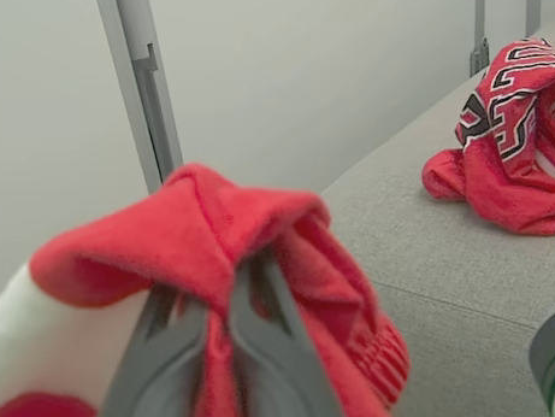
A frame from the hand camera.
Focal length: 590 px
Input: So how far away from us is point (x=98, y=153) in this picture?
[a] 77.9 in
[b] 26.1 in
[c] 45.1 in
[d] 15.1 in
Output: [b] 26.1 in
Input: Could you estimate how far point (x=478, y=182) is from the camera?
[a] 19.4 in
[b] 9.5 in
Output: [a] 19.4 in
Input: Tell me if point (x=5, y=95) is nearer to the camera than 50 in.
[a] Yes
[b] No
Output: [a] Yes
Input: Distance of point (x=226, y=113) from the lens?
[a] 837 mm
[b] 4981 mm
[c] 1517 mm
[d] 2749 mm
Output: [a] 837 mm
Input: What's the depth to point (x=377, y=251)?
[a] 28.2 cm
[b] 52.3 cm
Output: [b] 52.3 cm
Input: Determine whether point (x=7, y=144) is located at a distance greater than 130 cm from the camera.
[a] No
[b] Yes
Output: [a] No
